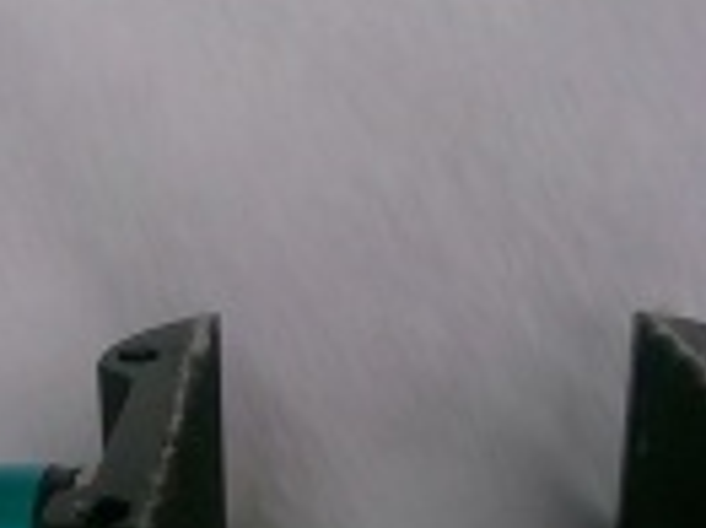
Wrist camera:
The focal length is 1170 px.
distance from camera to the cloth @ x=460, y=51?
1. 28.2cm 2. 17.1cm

2.

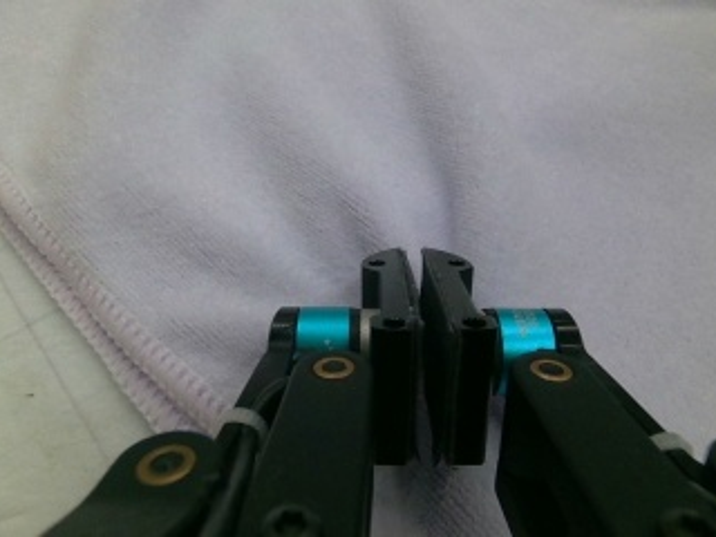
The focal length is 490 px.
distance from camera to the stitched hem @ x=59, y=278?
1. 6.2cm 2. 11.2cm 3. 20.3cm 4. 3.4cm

2.

